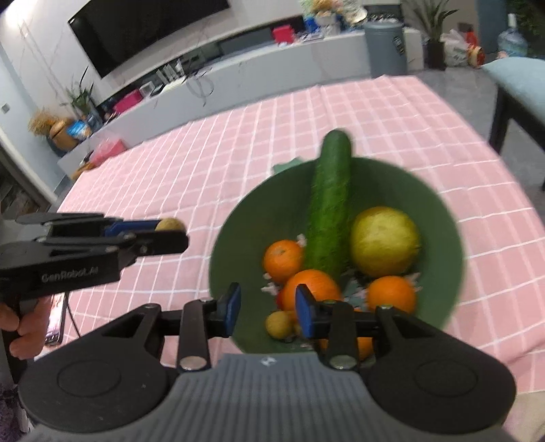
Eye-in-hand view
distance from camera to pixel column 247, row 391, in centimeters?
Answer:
That's 4.6 cm.
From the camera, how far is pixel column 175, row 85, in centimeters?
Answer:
Estimated at 159.5 cm.
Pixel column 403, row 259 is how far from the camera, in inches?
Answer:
Looks like 7.5 in.
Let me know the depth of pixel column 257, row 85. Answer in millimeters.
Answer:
1592 mm or so.
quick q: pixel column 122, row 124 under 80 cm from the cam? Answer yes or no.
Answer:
no
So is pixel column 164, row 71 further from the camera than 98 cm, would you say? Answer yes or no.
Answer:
yes
